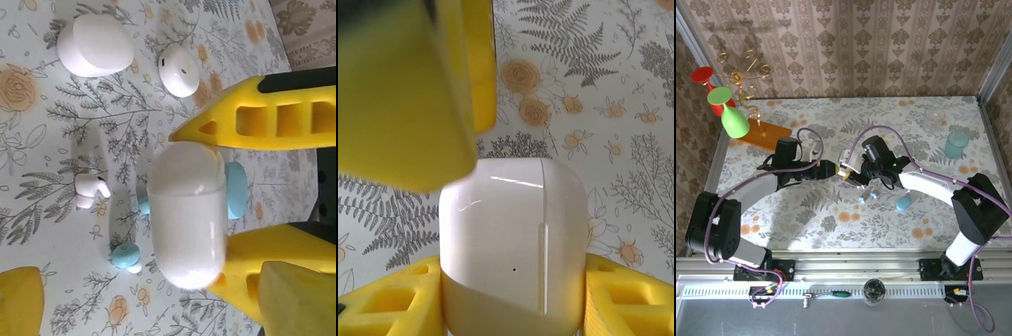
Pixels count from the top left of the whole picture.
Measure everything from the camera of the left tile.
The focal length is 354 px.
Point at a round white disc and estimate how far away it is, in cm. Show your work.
Position in the image: (179, 70)
Edges: (166, 48), (190, 95)
Size in pixels = sqrt((190 - 166)^2 + (95 - 48)^2) = 53 px
Physical size ≈ 4.9 cm
Distance from the camera = focal length * physical size / size in pixels = 354 * 4.9 / 53 = 32.7 cm
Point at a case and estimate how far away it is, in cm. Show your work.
Position in the image: (187, 214)
Edges: (183, 142), (193, 289)
Size in pixels = sqrt((193 - 183)^2 + (289 - 142)^2) = 147 px
Physical size ≈ 4.3 cm
Distance from the camera = focal length * physical size / size in pixels = 354 * 4.3 / 147 = 10.4 cm
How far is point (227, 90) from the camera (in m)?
0.125
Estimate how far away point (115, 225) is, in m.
0.255
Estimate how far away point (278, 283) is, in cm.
8.0
